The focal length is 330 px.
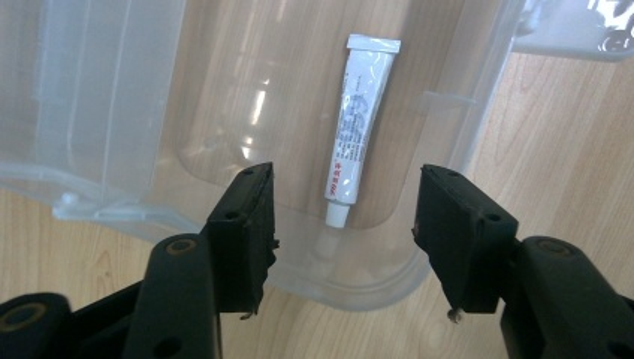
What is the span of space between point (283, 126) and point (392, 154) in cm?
8.1

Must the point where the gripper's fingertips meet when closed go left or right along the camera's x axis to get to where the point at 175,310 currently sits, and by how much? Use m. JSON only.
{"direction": "left", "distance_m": 0.033}

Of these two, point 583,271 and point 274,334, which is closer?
point 583,271

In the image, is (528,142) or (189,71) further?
(189,71)

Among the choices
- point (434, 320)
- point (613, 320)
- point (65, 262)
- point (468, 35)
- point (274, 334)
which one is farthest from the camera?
point (65, 262)

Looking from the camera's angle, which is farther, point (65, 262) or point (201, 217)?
point (65, 262)

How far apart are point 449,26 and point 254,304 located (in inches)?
8.28

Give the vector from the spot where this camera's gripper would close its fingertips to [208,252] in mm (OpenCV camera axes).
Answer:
(-33, 8, -43)

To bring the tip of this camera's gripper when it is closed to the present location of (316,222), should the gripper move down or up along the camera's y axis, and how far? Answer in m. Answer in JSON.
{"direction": "down", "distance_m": 0.024}

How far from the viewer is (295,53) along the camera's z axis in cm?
22.9

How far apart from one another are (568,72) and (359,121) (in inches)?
5.27

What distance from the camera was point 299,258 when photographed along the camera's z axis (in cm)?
25.2

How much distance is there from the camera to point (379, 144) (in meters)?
0.229

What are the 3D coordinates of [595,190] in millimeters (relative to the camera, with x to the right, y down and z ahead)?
(182, 7, 210)

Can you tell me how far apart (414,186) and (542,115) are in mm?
92

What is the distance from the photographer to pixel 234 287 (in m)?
0.079

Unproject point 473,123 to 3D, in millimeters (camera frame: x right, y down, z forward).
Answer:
(103, -37, 213)

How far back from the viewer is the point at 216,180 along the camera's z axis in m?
0.253

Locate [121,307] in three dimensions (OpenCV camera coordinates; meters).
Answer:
(-0.040, 0.026, 0.066)

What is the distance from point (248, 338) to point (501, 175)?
232mm

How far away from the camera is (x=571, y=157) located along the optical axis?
0.688 feet

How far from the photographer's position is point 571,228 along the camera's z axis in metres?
0.216

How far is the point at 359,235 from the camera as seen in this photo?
0.241 m

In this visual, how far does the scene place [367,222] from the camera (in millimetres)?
239

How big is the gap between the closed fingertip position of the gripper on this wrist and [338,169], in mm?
112

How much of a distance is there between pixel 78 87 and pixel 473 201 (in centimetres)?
18.5

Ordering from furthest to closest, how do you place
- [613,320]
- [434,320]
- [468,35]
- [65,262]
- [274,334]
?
[65,262] → [274,334] → [434,320] → [468,35] → [613,320]
